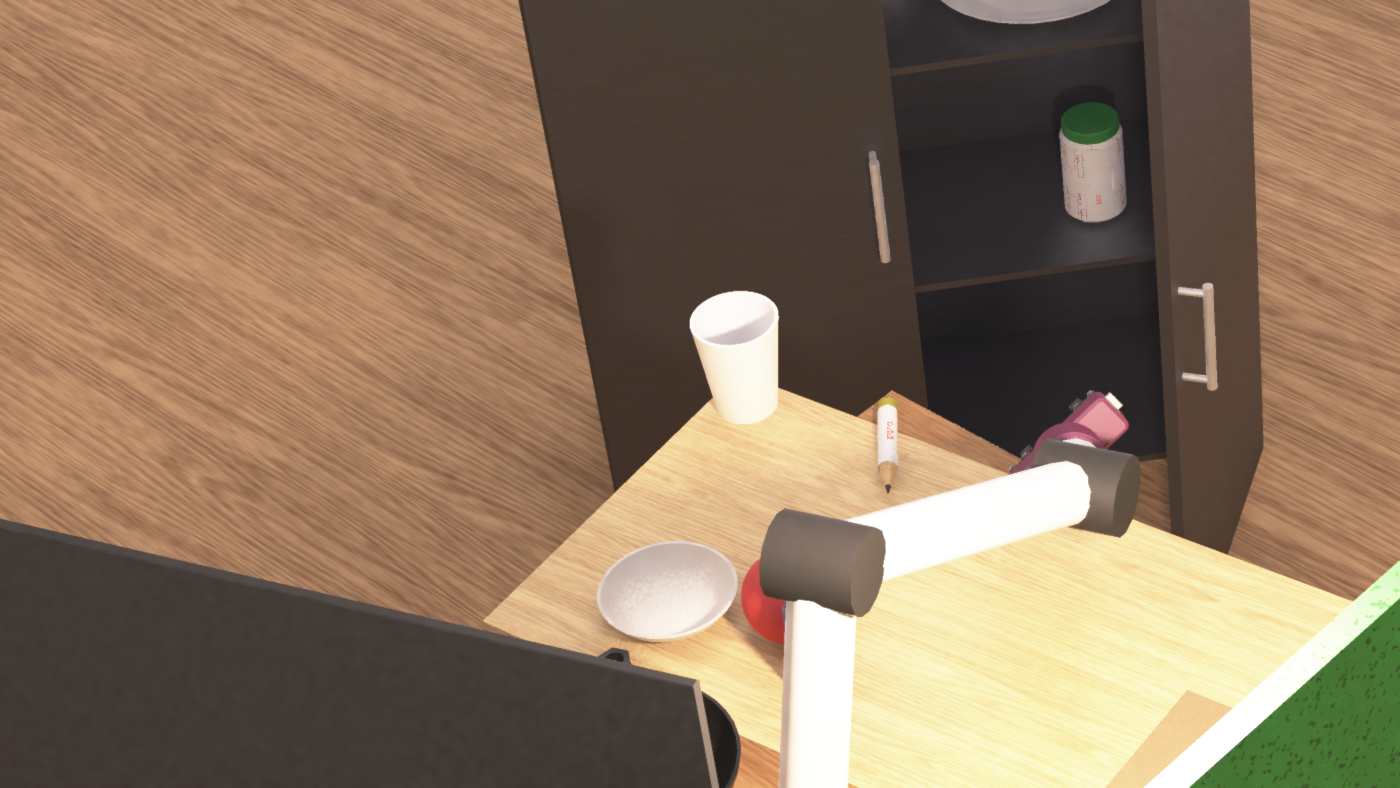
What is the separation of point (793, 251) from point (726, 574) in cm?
96.4

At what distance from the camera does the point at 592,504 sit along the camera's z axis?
13.294ft

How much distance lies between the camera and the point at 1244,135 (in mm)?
3634

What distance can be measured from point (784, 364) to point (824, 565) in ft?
4.924

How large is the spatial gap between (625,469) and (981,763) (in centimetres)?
132.5

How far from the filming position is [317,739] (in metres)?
2.207

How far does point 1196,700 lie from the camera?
2.622m

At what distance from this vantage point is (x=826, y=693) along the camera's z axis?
2.390m

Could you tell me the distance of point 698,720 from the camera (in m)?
2.025

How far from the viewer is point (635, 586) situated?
285.0 centimetres

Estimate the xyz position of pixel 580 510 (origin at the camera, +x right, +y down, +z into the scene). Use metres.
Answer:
(-0.143, 0.140, 4.046)

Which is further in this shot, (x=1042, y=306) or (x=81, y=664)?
(x=1042, y=306)

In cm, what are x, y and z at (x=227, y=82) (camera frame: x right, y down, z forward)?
(-68.2, -45.0, 486.7)

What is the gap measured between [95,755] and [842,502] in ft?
2.644

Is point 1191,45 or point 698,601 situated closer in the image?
point 698,601

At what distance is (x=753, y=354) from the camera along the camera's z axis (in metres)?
2.947

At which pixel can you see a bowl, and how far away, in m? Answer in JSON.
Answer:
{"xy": [667, 591], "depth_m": 2.846}

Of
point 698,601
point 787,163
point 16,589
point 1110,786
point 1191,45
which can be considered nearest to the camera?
point 16,589
